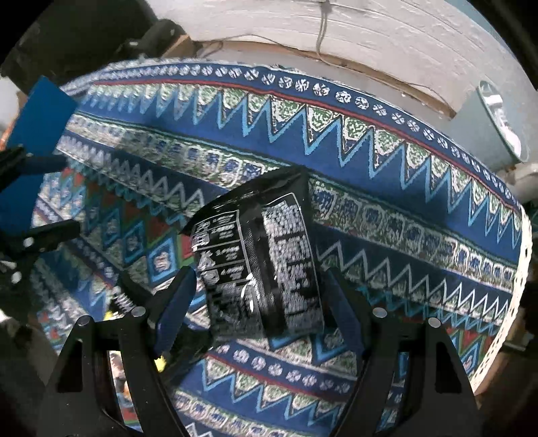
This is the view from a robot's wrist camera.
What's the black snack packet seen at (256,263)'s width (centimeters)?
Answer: 6.5 cm
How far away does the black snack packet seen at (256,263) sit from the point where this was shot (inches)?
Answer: 4.3 in
